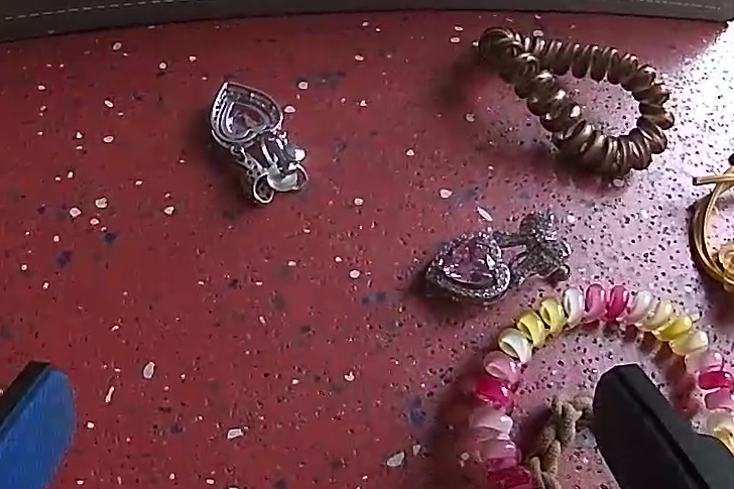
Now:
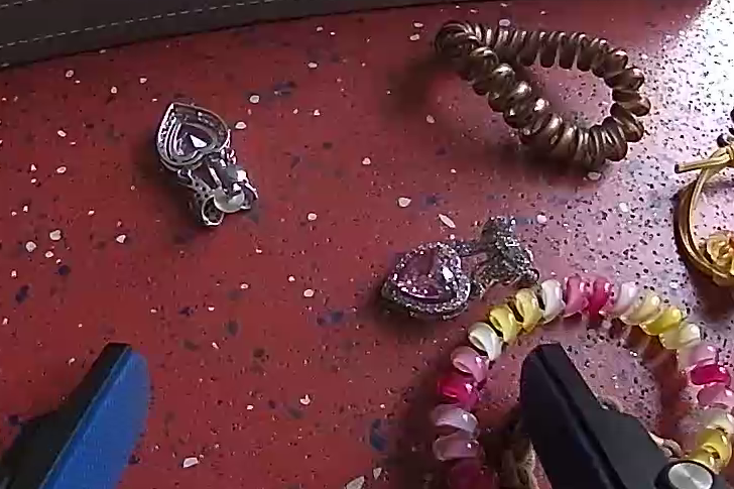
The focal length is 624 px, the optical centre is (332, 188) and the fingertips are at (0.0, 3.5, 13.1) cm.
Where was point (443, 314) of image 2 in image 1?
[484, 299]
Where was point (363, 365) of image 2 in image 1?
[405, 346]
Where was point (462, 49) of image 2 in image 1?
[506, 54]
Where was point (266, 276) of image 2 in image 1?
[314, 255]
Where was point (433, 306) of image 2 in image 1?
[475, 291]
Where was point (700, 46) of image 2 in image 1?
[715, 70]
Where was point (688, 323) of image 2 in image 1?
[698, 329]
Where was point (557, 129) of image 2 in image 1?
[588, 136]
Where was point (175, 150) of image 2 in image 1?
[228, 128]
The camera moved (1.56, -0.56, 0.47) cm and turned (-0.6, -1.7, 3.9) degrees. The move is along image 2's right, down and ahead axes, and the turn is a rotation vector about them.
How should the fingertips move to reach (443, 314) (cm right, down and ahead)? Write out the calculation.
Match in image 1: (484, 299)
Lens distortion: small
Corrected for the turn = (484, 299) rotated by (0.6, 1.7, -3.9) degrees = (511, 282)
Shift in x = 511 - 443 = 68 px
Pixels from centre = 511 - 332 = 179 px
Depth = (focal length × move right - pixels from centre × move ahead) / shift = (624 × 1.56 - 179 × 0.47) / 68 = (973.44 - 84.13) / 68 = 889.31 / 68 = 13.1 cm
Right of the camera = (x - centre x) × depth / focal length = (443 - 332) × 13.1 / 624 = 2.3 cm
Down from the camera = (y - centre y) × depth / focal length = (314 - 188) × 13.1 / 624 = 2.6 cm
From the fingertips = (right, down, depth) - fingertips = (2.3, 2.6, 13.1) - (0.0, 3.5, 13.1) = (2.3, -0.9, 0.0) cm
Would the fingertips close on that exact spot? maybe
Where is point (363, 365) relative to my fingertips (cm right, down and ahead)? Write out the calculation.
Match in image 1: (405, 346)
Lens distortion: small
Corrected for the turn = (405, 346) rotated by (0.6, 1.7, -3.9) degrees = (434, 334)
Shift in x = 434 - 363 = 71 px
Pixels from centre = 434 - 332 = 102 px
Depth = (focal length × move right - pixels from centre × move ahead) / shift = (624 × 1.56 - 102 × 0.47) / 71 = (973.44 - 47.94) / 71 = 925.5 / 71 = 13.0 cm
Right of the camera = (x - centre x) × depth / focal length = (363 - 332) × 13.0 / 624 = 0.6 cm
Down from the camera = (y - centre y) × depth / focal length = (365 - 188) × 13.0 / 624 = 3.7 cm
From the fingertips = (right, down, depth) - fingertips = (0.6, 3.7, 13.0) - (0.0, 3.5, 13.1) = (0.6, 0.2, -0.1) cm
Would the fingertips close on that exact spot? yes
